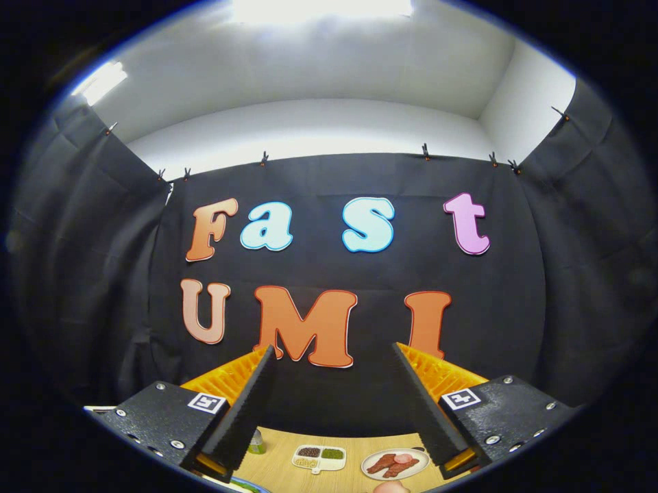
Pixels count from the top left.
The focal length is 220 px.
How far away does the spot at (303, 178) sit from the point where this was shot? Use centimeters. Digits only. 91.6
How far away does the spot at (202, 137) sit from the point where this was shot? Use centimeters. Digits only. 156.9
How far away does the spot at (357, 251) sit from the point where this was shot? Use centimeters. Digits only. 75.6
